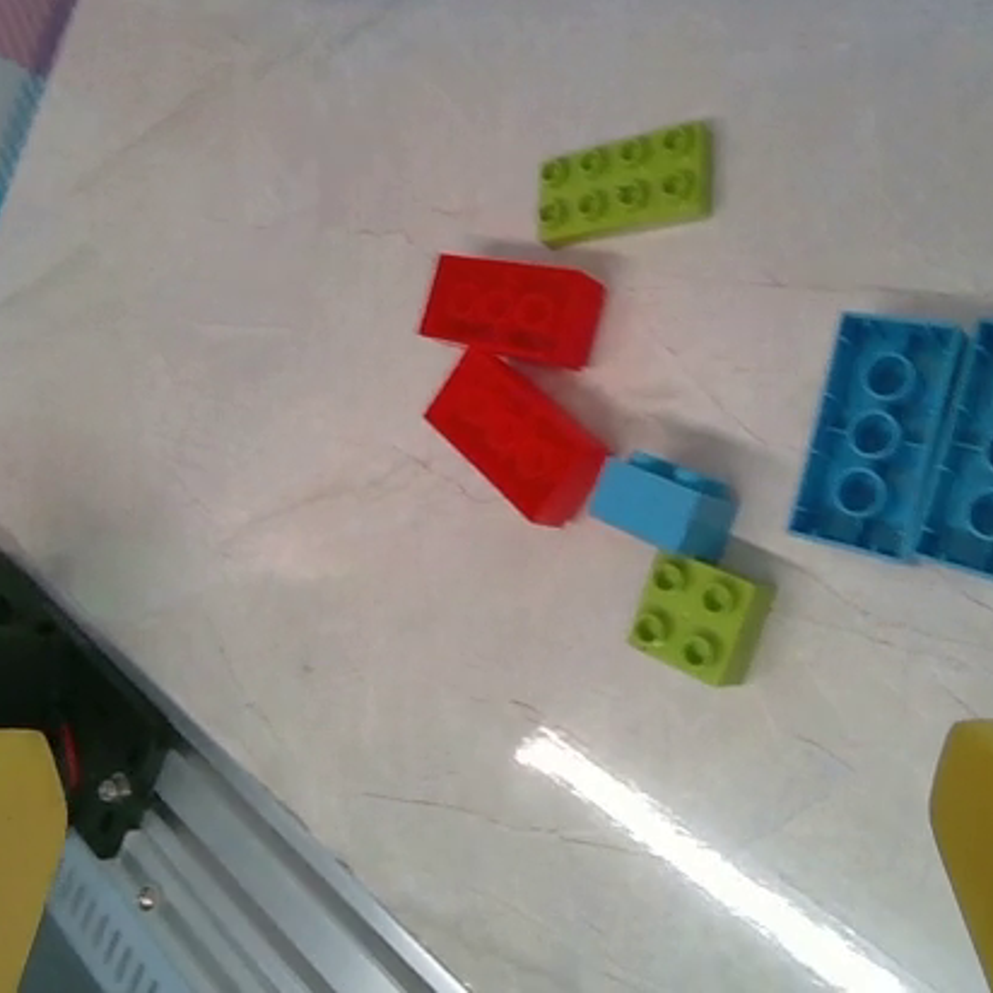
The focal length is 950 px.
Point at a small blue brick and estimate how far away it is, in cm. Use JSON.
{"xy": [673, 509], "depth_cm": 27.1}
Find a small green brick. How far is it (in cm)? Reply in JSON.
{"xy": [651, 179], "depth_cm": 32.1}
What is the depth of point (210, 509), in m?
0.441
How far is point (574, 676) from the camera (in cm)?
31.4
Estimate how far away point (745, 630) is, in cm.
27.0
